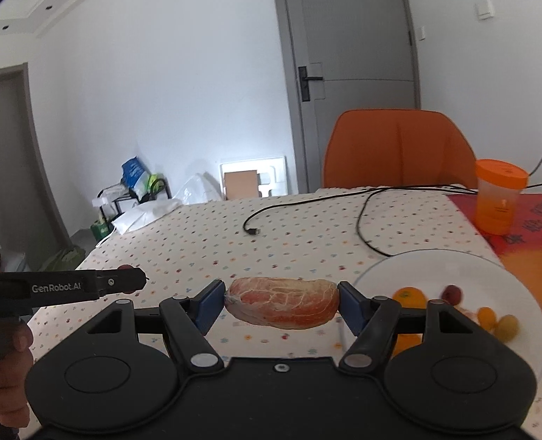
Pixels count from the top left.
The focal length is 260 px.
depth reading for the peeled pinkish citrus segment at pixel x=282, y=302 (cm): 12
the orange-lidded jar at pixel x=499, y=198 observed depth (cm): 29
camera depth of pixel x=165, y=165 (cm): 189
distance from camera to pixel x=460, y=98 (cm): 93
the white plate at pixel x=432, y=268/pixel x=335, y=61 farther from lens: pixel x=335, y=61
